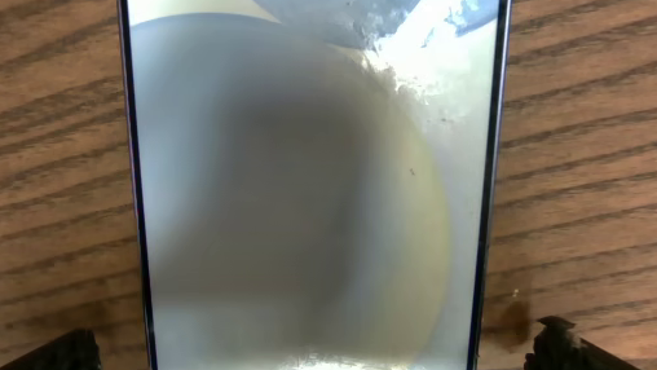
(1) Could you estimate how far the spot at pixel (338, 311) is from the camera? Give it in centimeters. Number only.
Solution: 9
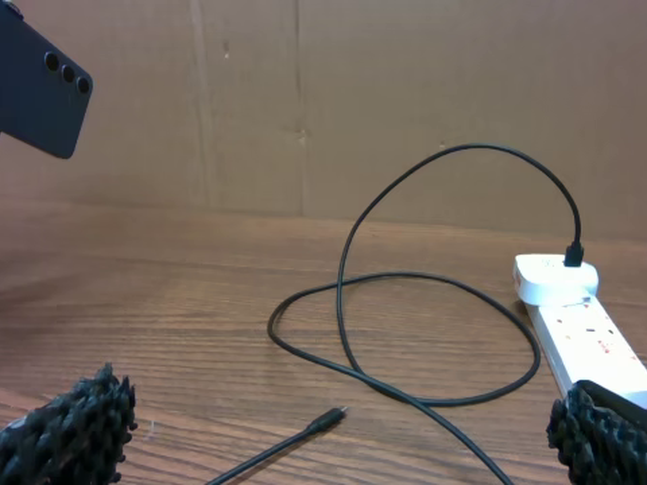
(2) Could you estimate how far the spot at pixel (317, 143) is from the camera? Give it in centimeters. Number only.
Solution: 60
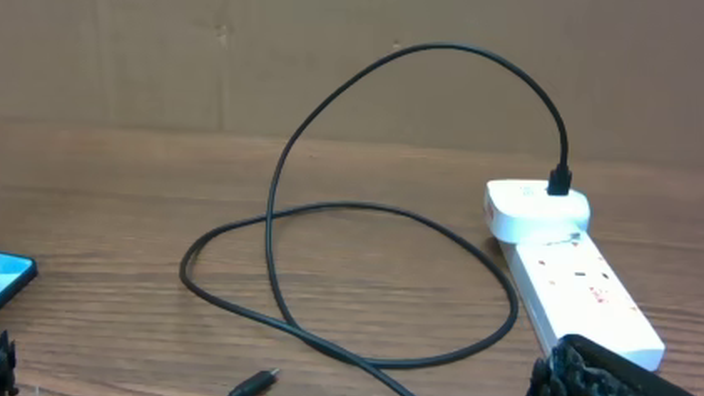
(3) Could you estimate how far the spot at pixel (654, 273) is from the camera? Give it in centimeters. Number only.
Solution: 44
